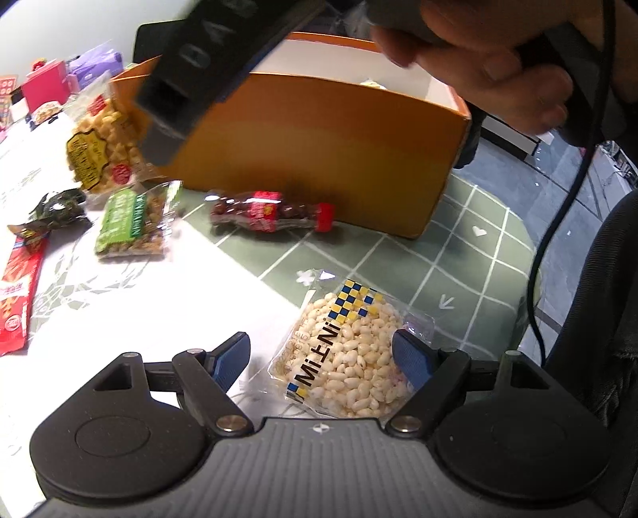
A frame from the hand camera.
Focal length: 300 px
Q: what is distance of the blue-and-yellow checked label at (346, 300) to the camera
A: Maybe 15.7 cm.
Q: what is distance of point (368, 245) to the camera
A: Maybe 23.0 cm.
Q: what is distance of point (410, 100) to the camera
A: Maybe 15.1 cm.
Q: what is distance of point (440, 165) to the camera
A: Maybe 17.8 cm.
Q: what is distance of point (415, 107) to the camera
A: Maybe 15.4 cm.
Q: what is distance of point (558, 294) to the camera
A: Maybe 117.0 cm.
